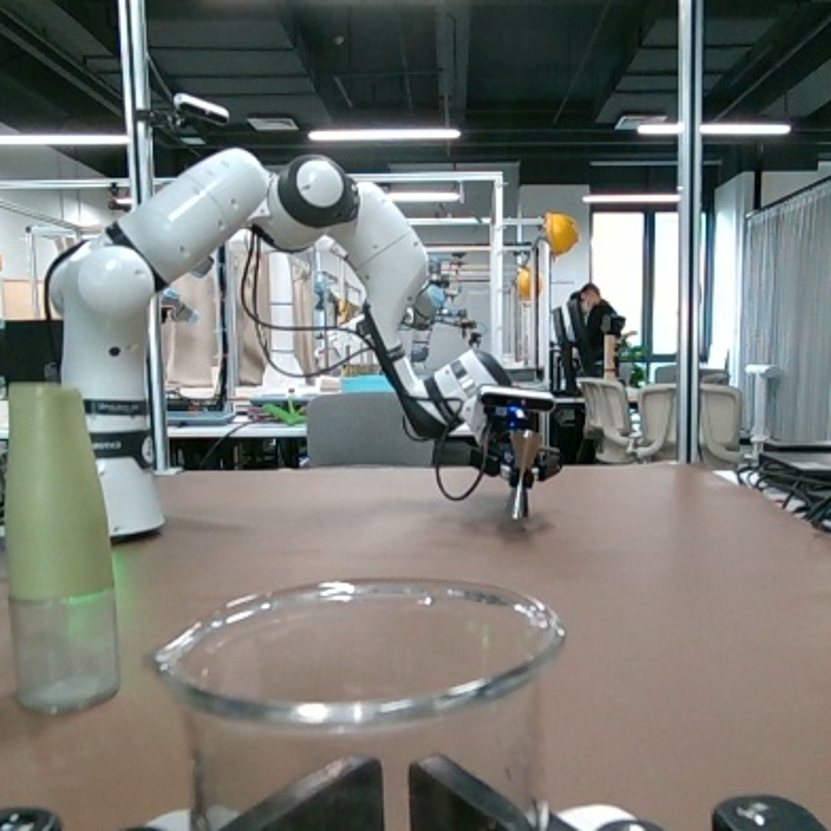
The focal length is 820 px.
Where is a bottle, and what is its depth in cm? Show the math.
Pixel: (58, 556)
Endpoints: (44, 384), (72, 711)
Apparent size = √((72 − 44)² + (711 − 384)²) = 328 px
Actual size ≈ 23.6 cm
Distance from the camera = focal length × actual size ÷ apparent size = 820 × 23.6 ÷ 328 = 59.0 cm
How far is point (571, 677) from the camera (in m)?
0.65
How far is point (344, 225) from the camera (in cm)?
132.7
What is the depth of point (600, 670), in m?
0.66
